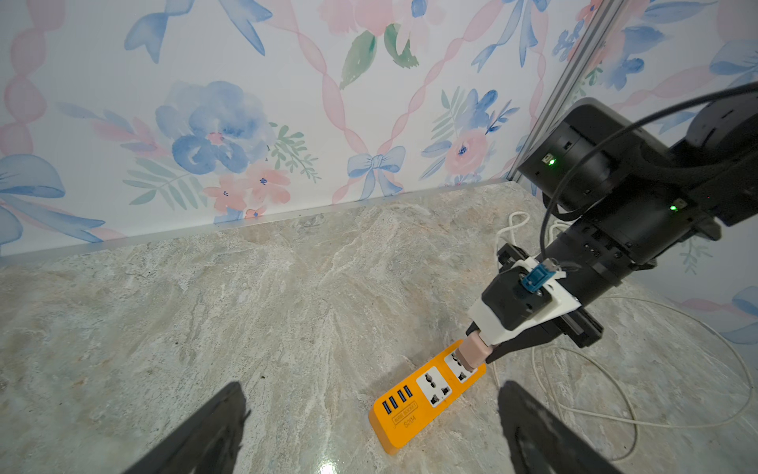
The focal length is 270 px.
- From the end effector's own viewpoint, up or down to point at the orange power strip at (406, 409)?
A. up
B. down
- B
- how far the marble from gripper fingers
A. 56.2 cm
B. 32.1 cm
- B
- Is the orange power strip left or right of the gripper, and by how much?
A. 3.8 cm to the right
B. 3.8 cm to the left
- A
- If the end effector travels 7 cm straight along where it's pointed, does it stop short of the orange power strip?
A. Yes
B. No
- A
